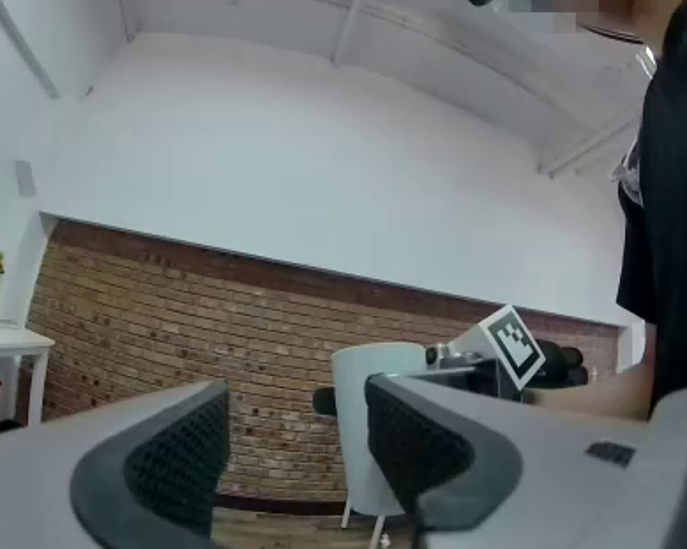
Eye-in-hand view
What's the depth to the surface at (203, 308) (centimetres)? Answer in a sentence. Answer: The surface at (203, 308) appears at a camera distance of 129.1 centimetres.
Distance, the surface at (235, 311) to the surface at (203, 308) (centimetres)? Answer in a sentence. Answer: distance from the surface at (235, 311) to the surface at (203, 308) is roughly 17.3 centimetres
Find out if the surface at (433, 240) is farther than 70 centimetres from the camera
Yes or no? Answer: Yes.
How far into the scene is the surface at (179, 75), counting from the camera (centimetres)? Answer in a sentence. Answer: Seen from the camera, the surface at (179, 75) lies at a depth of 130.2 centimetres.
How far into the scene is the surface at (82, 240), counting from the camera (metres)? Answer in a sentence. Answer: The surface at (82, 240) lies at roughly 1.109 metres from the camera.
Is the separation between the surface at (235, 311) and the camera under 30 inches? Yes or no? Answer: No.
